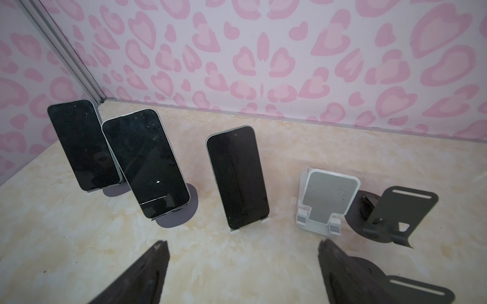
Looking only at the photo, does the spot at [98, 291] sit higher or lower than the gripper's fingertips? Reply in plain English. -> The spot at [98, 291] is lower in the photo.
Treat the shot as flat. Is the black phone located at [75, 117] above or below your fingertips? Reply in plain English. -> The black phone located at [75, 117] appears above the fingertips in the shot.
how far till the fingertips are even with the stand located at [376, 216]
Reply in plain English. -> 11.6 cm or so.
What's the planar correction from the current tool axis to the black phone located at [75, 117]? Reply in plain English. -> Approximately 28.0 cm to the left and 1.0 cm up.
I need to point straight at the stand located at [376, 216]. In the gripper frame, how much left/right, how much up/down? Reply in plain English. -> To line the gripper up with the stand located at [376, 216] in its own frame, it should move 18.8 cm to the right and 9.5 cm down.
